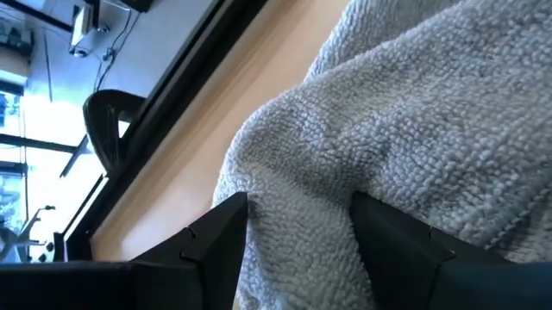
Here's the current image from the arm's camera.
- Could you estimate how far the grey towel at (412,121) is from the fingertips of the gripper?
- roughly 2 in
